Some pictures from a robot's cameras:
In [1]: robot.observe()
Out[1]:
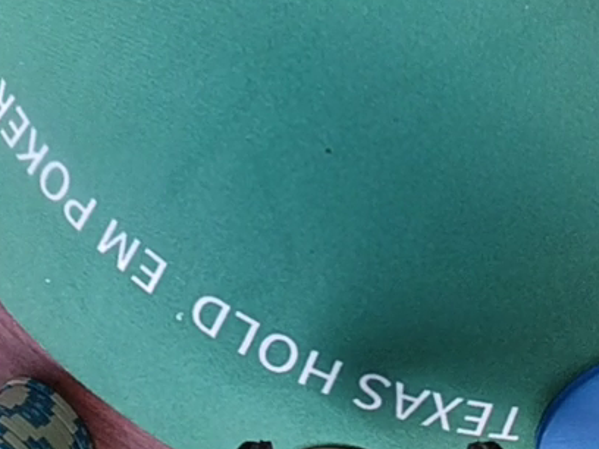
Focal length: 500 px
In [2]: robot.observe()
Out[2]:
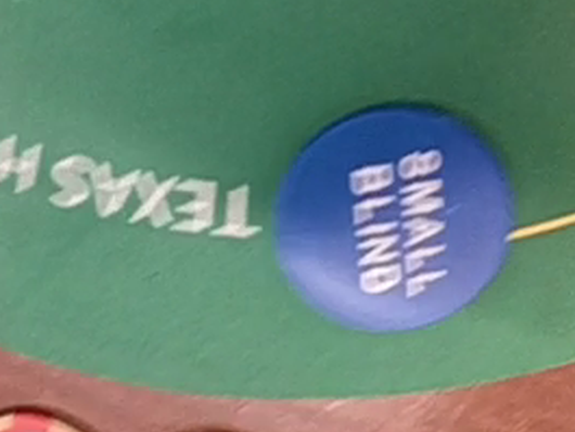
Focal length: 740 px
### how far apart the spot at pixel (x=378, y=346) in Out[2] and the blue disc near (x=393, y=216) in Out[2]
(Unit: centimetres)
3.4

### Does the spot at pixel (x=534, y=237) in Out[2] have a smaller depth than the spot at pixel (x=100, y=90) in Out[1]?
No.

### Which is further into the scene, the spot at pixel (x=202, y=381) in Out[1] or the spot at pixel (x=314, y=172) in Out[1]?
spot at pixel (x=202, y=381) in Out[1]

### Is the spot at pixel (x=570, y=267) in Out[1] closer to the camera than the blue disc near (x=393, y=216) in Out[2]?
Yes.

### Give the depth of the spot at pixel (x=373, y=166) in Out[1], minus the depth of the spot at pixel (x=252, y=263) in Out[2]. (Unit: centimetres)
-5.7

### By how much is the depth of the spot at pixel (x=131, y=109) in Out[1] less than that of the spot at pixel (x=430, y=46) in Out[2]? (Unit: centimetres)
2.9

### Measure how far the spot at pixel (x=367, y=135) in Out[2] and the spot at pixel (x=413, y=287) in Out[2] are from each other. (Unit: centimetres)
3.4

